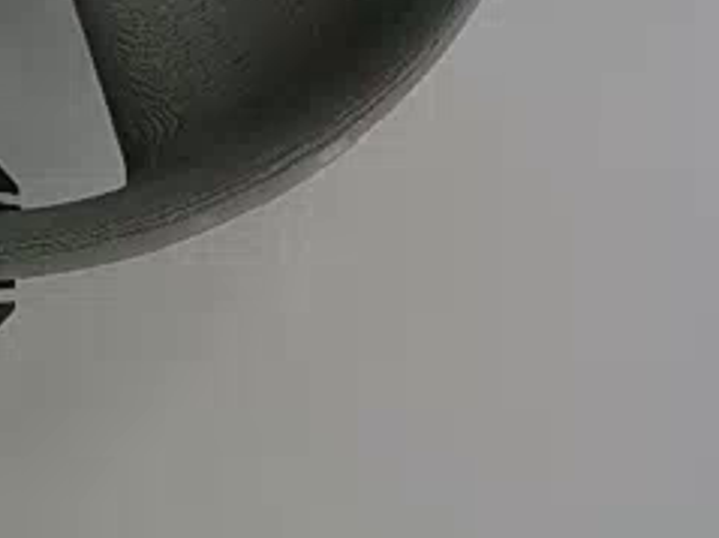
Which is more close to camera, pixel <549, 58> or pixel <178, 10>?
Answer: It's pixel <178, 10>.
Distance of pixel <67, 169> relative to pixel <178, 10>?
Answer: Somewhere around 93 millimetres.
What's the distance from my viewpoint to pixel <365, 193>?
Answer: Looks like 242 millimetres.
